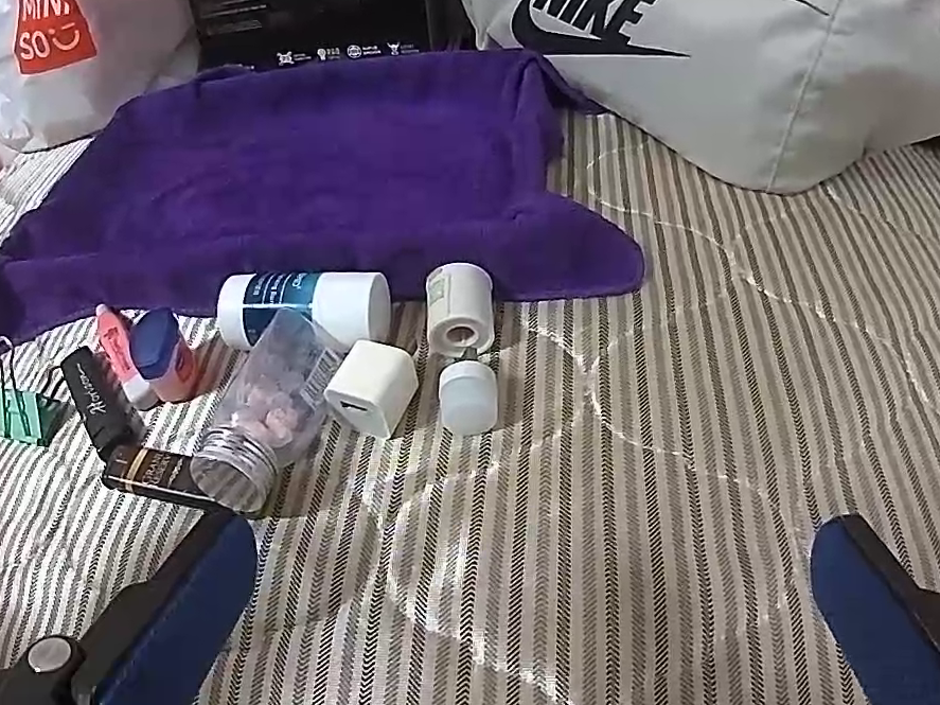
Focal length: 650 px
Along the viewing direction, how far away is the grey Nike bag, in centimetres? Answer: Approximately 28.3 centimeters.
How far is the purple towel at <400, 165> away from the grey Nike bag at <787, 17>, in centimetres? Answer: Approximately 24.0 centimeters.
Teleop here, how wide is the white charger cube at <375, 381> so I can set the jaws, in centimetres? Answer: Approximately 3.1 centimeters.
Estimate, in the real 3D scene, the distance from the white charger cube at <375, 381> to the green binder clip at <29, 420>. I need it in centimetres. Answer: Approximately 19.5 centimeters.
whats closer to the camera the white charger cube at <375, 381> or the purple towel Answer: The white charger cube.
